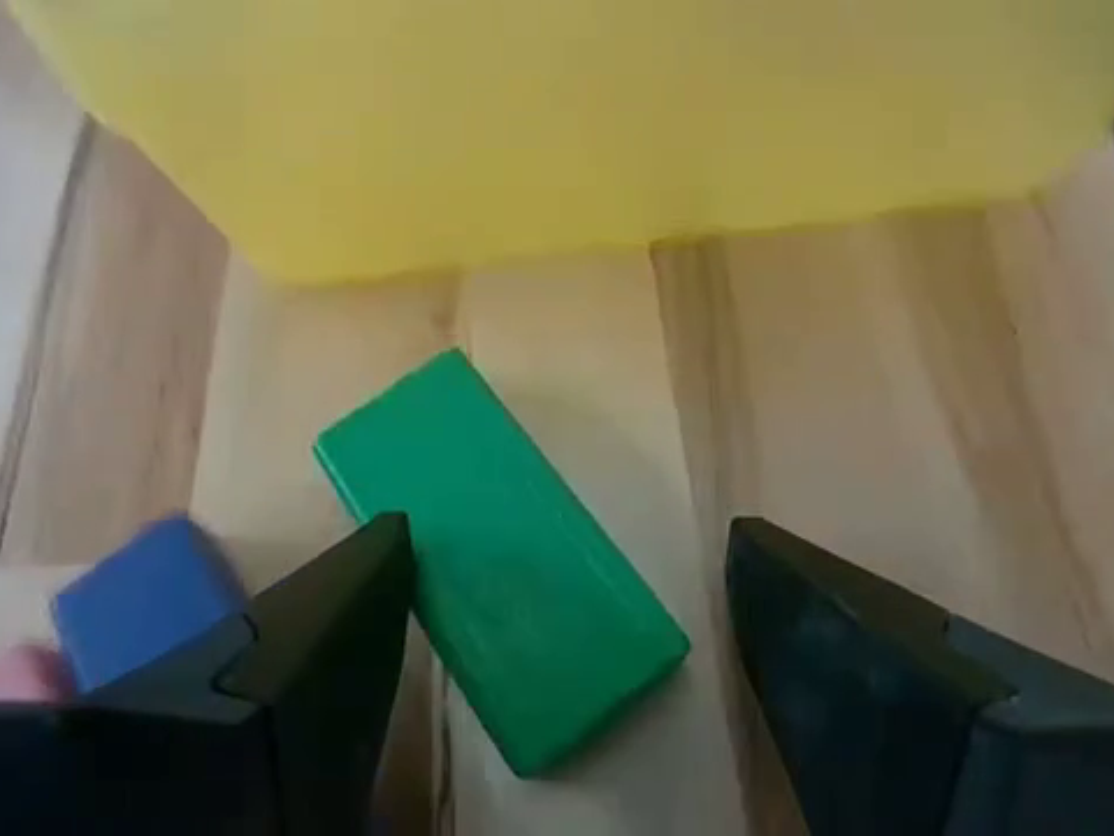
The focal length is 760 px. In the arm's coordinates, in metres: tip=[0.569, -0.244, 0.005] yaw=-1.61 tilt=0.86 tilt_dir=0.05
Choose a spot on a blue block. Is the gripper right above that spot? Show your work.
Blue block: pixel (145, 609)
Spot straight below the gripper: (577, 555)
Gap right in the image ≈ -0.062 m
Gap up in the image ≈ -0.007 m
Image right, in the arm's axes = (cos(yaw), sin(yaw)) = (cos(-1.61), sin(-1.61)) = (-0.039, -0.999)
Image up, in the arm's axes = (-sin(yaw), cos(yaw)) = (0.999, -0.039)
Move = gap right × image right + gap up × image up = -0.062 × (-0.039, -0.999) + (-0.007) × (0.999, -0.039) = (-0.005, 0.062) m
Goal = tip + move = (0.569, -0.244) + (-0.005, 0.062) = (0.564, -0.182) m
Distance to move = √((-0.005)² + 0.062²) = 0.062 m
Lined up (within 0.02 m)? 0.062 ≥ 0.02, so no
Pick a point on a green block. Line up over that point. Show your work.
Green block: pixel (504, 591)
Spot straight below the gripper: (577, 555)
Gap right in the image ≈ -0.010 m
Gap up in the image ≈ -0.006 m
Image right, in the arm's axes = (cos(yaw), sin(yaw)) = (cos(-1.61), sin(-1.61)) = (-0.039, -0.999)
Image up, in the arm's axes = (-sin(yaw), cos(yaw)) = (0.999, -0.039)
Move = gap right × image right + gap up × image up = -0.010 × (-0.039, -0.999) + (-0.006) × (0.999, -0.039) = (-0.006, 0.010) m
Goal = tip + move = (0.569, -0.244) + (-0.006, 0.010) = (0.563, -0.234) m
Distance to move = √((-0.006)² + 0.010²) = 0.012 m
Lined up before moving (within 0.02 m)? 0.012 < 0.02, so yes
